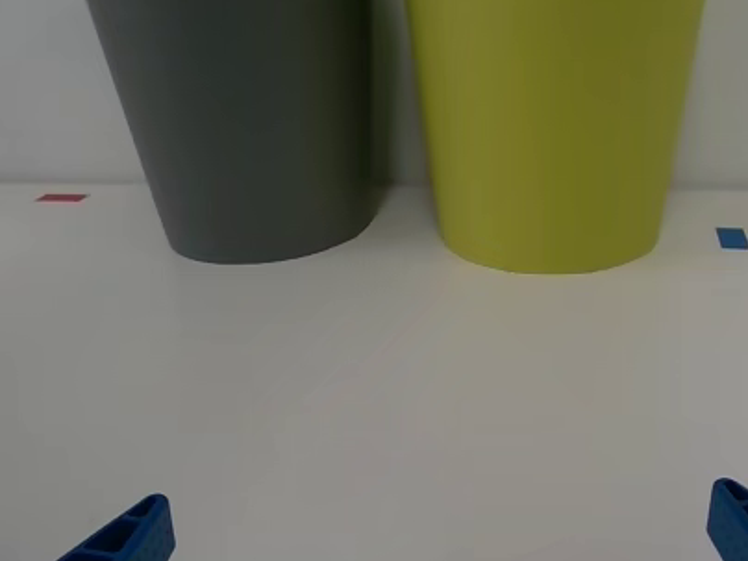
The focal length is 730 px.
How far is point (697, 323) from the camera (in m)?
0.402
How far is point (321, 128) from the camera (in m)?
0.472
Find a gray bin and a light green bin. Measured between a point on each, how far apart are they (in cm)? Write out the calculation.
Gray bin: at (232, 56), depth ~ 42.6 cm
Light green bin: at (550, 56), depth ~ 39.7 cm
Offset in the image plane ~ 18.3 cm
Depth offset = 42.6 - 39.7 = 2.9 cm
Distance = sqrt(offset in the image plane**2 + depth offset**2) = sqrt(18.3**2 + 2.9**2) = 18.5 cm
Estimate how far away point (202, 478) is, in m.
0.305
